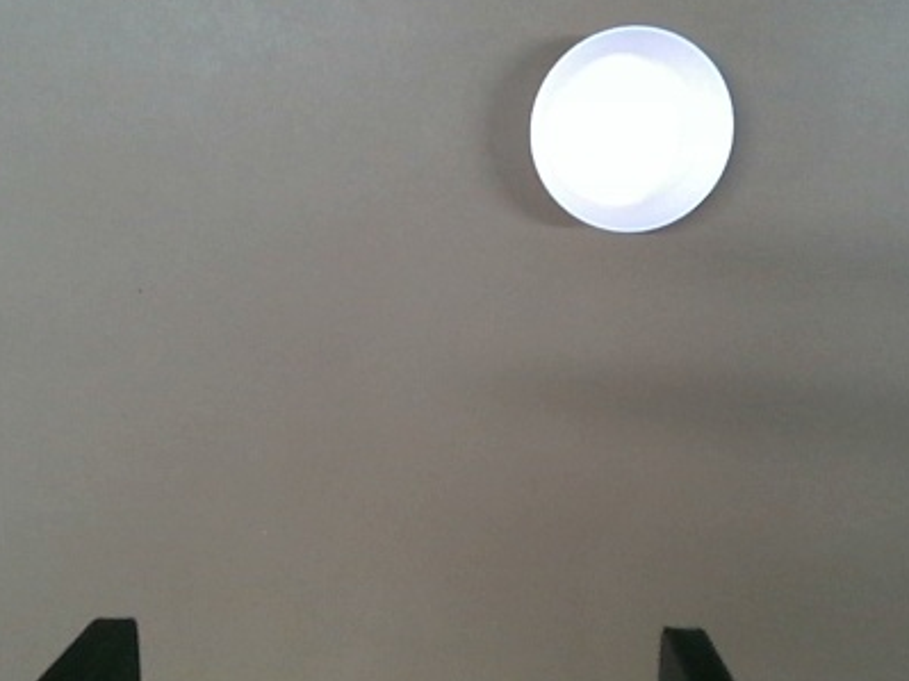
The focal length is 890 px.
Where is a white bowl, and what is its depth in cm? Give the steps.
Position in the image: (632, 130)
Opposite edges: (632, 26), (632, 233)
Apparent size = 233 - 26 = 207 px
True size ~ 12.6 cm
Depth = focal length * true size / apparent size = 890 * 12.6 / 207 = 54.2 cm
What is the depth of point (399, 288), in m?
0.598
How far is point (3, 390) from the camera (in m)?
0.627
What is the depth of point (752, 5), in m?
0.546
